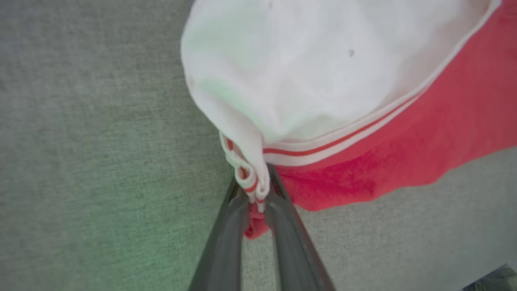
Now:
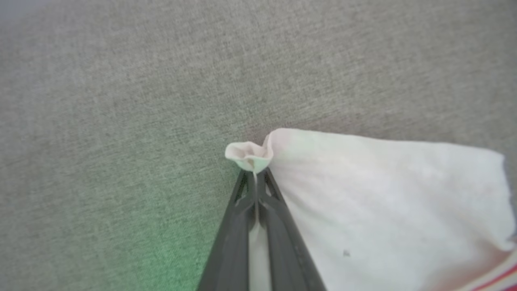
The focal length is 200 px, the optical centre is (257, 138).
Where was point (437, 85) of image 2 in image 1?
out of view
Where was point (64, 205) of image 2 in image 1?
out of view
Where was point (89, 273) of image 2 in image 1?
out of view
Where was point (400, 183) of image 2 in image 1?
out of view
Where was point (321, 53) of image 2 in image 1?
out of view
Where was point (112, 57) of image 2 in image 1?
out of view
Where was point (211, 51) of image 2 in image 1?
out of view
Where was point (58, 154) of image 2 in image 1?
out of view
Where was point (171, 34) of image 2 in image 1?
out of view
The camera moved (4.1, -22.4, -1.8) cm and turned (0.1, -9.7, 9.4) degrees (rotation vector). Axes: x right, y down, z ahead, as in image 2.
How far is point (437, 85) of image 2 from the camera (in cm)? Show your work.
In image 1: out of view, so can't triangulate
Depth by eye ≈ 10.7 cm
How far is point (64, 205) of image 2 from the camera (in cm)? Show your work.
In image 1: out of view, so can't triangulate
Depth by eye ≈ 11.2 cm
